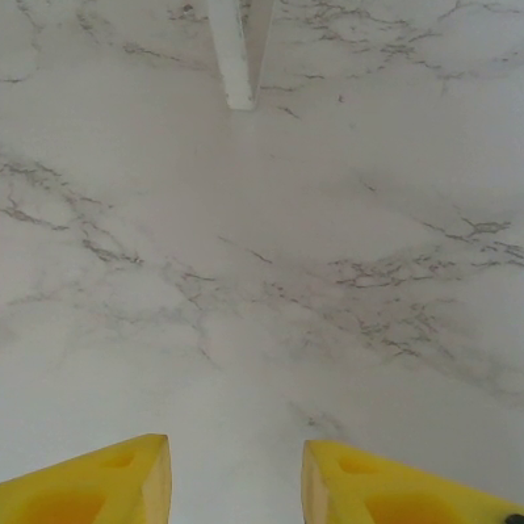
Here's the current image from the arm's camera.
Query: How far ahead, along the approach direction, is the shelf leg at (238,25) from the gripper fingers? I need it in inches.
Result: 5.3
